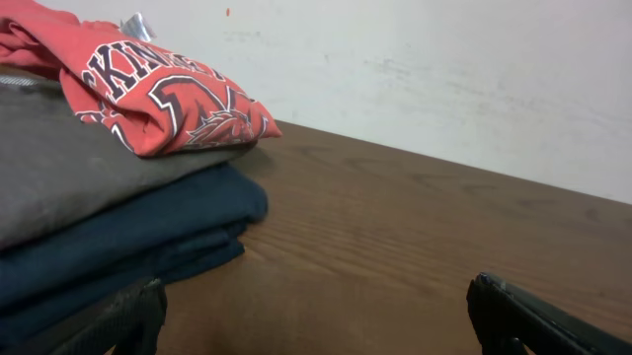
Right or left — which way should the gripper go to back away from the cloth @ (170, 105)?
right
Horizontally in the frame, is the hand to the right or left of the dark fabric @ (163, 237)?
right
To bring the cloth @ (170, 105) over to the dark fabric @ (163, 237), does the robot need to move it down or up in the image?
down
